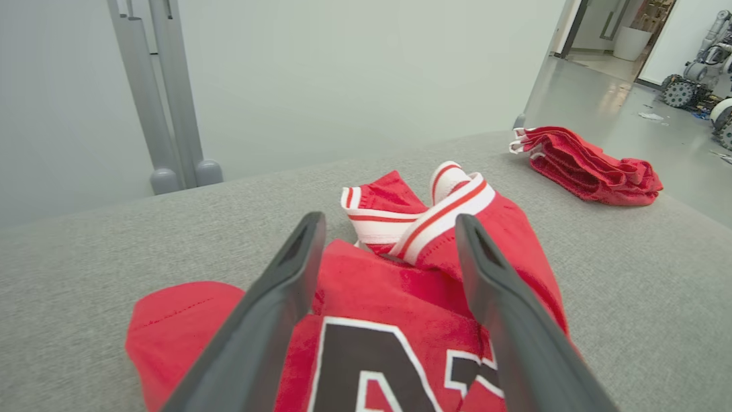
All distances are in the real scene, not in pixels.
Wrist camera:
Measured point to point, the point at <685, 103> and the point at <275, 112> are 141.3 inches apart.
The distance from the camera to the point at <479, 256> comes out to 3.3 inches.
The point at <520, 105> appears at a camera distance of 41.2 inches.
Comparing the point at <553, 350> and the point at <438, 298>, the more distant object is the point at <438, 298>.
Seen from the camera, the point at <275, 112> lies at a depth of 24.3 inches.
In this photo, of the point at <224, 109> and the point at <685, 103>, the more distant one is the point at <685, 103>.
